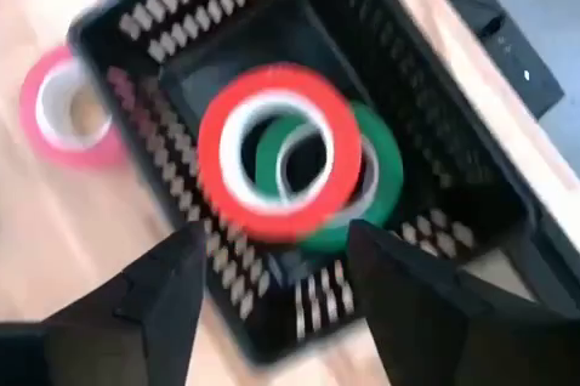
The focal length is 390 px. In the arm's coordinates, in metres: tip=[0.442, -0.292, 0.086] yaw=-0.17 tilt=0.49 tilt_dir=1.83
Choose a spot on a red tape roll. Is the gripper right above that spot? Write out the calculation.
Red tape roll: pixel (277, 89)
Going straight down, the gripper lands at: (293, 225)
Gap right in the image ≈ -0.005 m
Gap up in the image ≈ 0.051 m
Image right, in the arm's axes = (cos(yaw), sin(yaw)) = (cos(-0.17), sin(-0.17)) = (0.986, -0.169)
Image up, in the arm's axes = (-sin(yaw), cos(yaw)) = (0.169, 0.986)
Move = gap right × image right + gap up × image up = -0.005 × (0.986, -0.169) + 0.051 × (0.169, 0.986) = (0.004, 0.051) m
New position = tip + move = (0.442, -0.292) + (0.004, 0.051) = (0.446, -0.241) m
Distance to move = √(0.004² + 0.051²) = 0.051 m
Lined up (within 0.02 m)? 0.051 ≥ 0.02, so no
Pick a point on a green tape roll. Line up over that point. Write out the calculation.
Green tape roll: pixel (328, 239)
Going straight down, the gripper lands at: (293, 225)
Gap right in the image ≈ 0.012 m
Gap up in the image ≈ -0.007 m
Image right, in the arm's axes = (cos(yaw), sin(yaw)) = (cos(-0.17), sin(-0.17)) = (0.986, -0.169)
Image up, in the arm's axes = (-sin(yaw), cos(yaw)) = (0.169, 0.986)
Move = gap right × image right + gap up × image up = 0.012 × (0.986, -0.169) + (-0.007) × (0.169, 0.986) = (0.011, -0.009) m
New position = tip + move = (0.442, -0.292) + (0.011, -0.009) = (0.453, -0.301) m
Distance to move = √(0.011² + (-0.009)²) = 0.014 m
Already lined up (within 0.02 m)? 0.014 < 0.02, so yes
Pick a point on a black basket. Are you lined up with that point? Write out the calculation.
Black basket: pixel (226, 10)
Going straight down, the gripper lands at: (293, 225)
Gap right in the image ≈ -0.035 m
Gap up in the image ≈ 0.101 m
Image right, in the arm's axes = (cos(yaw), sin(yaw)) = (cos(-0.17), sin(-0.17)) = (0.986, -0.169)
Image up, in the arm's axes = (-sin(yaw), cos(yaw)) = (0.169, 0.986)
Move = gap right × image right + gap up × image up = -0.035 × (0.986, -0.169) + 0.101 × (0.169, 0.986) = (-0.017, 0.106) m
New position = tip + move = (0.442, -0.292) + (-0.017, 0.106) = (0.425, -0.186) m
Distance to move = √((-0.017)² + 0.106²) = 0.107 m
Lined up (within 0.02 m)? 0.107 ≥ 0.02, so no
